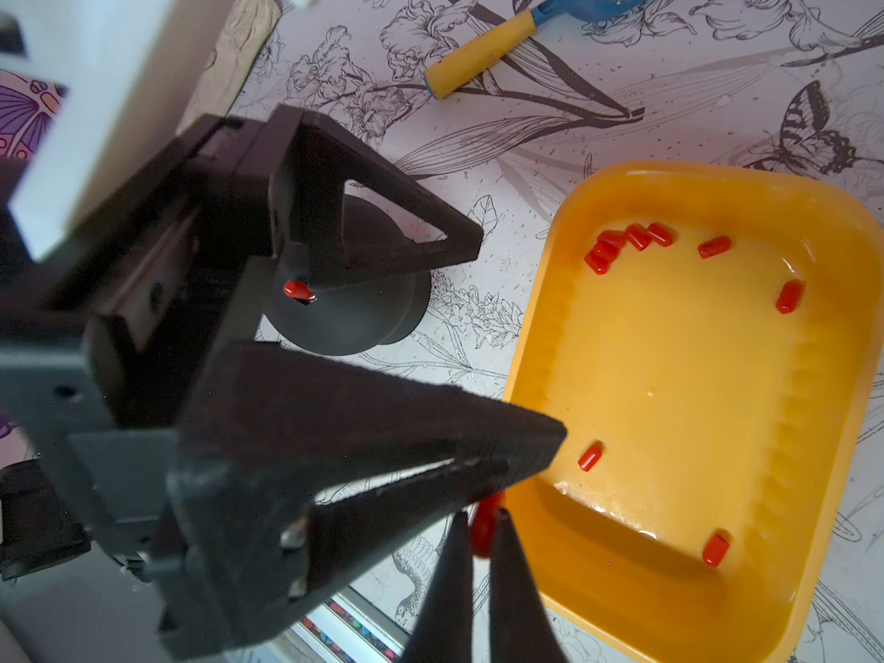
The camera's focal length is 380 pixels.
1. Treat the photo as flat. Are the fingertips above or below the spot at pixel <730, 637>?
above
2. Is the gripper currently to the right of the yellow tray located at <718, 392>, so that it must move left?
no
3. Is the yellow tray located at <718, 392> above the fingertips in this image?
yes
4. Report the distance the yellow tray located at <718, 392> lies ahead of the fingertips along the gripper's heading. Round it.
approx. 0.14 m
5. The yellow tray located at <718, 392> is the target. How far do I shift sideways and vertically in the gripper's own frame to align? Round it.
right by 0.16 m, down by 0.07 m
